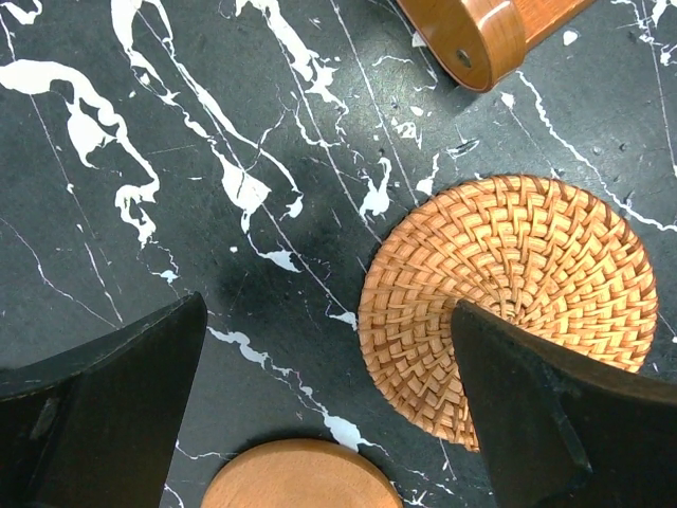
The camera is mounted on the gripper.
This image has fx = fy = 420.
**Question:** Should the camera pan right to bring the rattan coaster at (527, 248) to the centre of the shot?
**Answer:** yes

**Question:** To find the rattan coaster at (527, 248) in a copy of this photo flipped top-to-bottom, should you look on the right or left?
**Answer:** right

